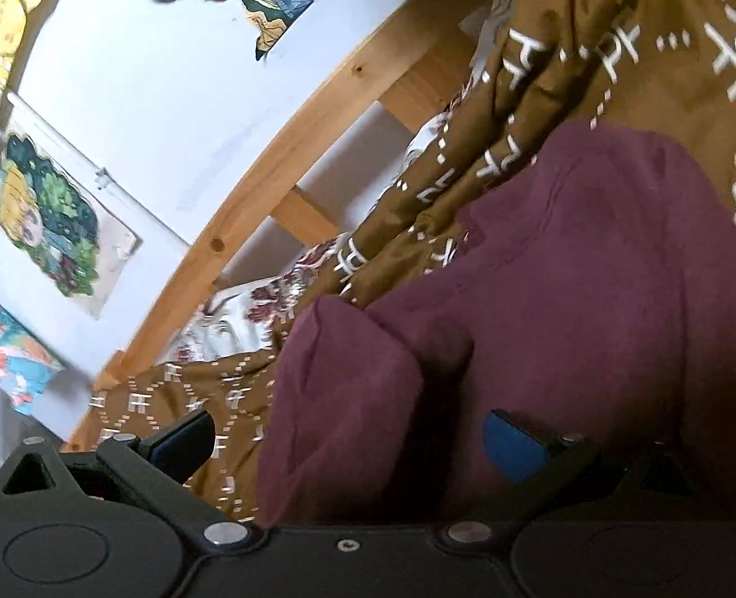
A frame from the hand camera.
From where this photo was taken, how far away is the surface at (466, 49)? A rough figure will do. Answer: 36 cm
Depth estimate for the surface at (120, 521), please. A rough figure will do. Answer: 5 cm
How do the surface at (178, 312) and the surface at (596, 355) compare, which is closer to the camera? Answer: the surface at (596, 355)
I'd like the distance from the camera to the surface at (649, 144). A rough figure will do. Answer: 12 cm
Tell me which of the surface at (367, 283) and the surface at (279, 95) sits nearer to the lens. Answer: the surface at (367, 283)
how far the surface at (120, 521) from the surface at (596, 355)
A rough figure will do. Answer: 14 cm
